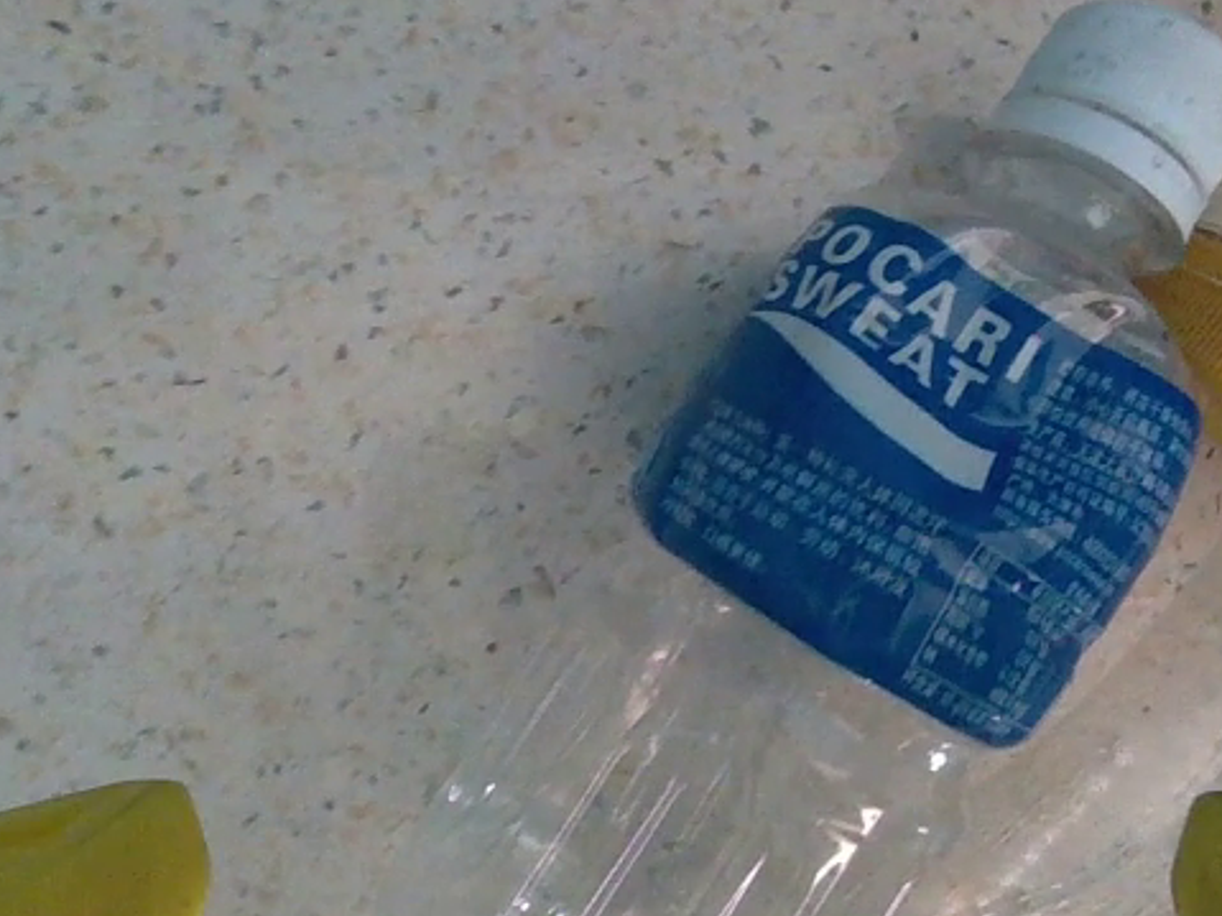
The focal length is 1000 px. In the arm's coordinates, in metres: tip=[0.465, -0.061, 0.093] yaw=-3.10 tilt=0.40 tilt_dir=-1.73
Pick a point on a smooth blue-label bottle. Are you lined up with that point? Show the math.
Smooth blue-label bottle: at (919, 473)
Going straight down, the gripper lands at: (651, 633)
Gap right in the picture ≈ 0.026 m
Gap up in the picture ≈ 0.033 m
Picture right, in the arm's axes = (cos(yaw), sin(yaw)) = (cos(-3.10), sin(-3.10)) = (-0.999, -0.042)
Picture up, in the arm's axes = (-sin(yaw), cos(yaw)) = (0.042, -0.999)
Move = gap right × picture right + gap up × picture up = 0.026 × (-0.999, -0.042) + 0.033 × (0.042, -0.999) = (-0.025, -0.034) m
Target = tip + move = (0.465, -0.061) + (-0.025, -0.034) = (0.440, -0.095) m
Length of the move = √((-0.025)² + (-0.034)²) = 0.042 m
Lined up (within 0.02 m)? 0.042 ≥ 0.02, so no
